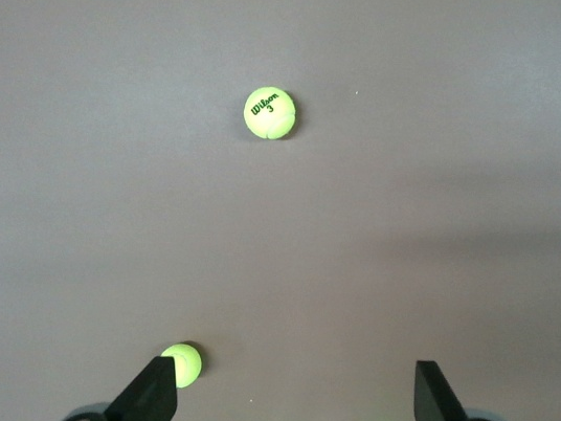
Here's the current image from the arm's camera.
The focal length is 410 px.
Q1. What is the fingertip distance to the ball at pixel x=270, y=107? No need to be exact.
A1. 43 centimetres

